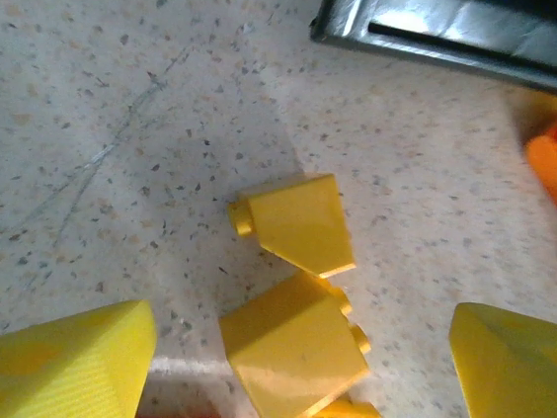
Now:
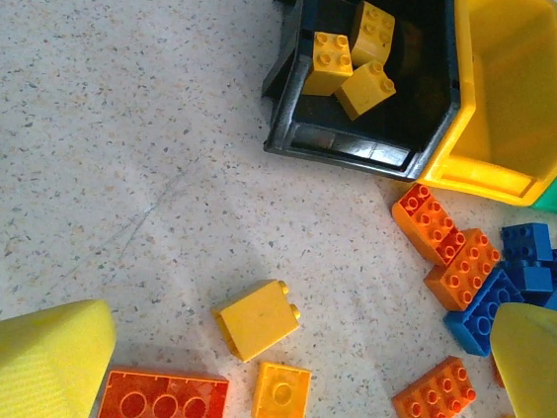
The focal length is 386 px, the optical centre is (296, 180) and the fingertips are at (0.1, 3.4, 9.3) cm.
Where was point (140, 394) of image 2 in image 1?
out of view
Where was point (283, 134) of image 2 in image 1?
[354, 5]
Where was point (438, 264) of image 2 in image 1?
out of view
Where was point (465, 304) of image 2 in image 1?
out of view
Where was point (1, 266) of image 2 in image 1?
out of view
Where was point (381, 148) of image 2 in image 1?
[540, 36]
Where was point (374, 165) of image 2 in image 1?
[518, 67]
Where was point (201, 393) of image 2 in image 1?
out of view
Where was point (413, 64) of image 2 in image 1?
out of view
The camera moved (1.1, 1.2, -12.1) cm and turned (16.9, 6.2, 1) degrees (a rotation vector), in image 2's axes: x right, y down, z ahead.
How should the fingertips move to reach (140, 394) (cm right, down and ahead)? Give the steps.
Match in image 1: out of view, so can't triangulate
Depth by eye ≈ 19.8 cm
Right of the camera ≈ -8.1 cm
Down from the camera ≈ 11.1 cm
Offset = (right, down, depth) - fingertips = (-8.1, 11.1, 19.8) - (0.1, 3.4, 9.3) = (-8.2, 7.7, 10.5) cm
Between the fingers? no
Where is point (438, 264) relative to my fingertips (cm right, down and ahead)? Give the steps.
Match in image 1: out of view, so can't triangulate
Depth by eye ≈ 30.3 cm
Right of the camera ≈ 11.3 cm
Down from the camera ≈ 6.6 cm
Offset = (right, down, depth) - fingertips = (11.3, 6.6, 30.3) - (0.1, 3.4, 9.3) = (11.2, 3.2, 21.0) cm
Between the fingers? no
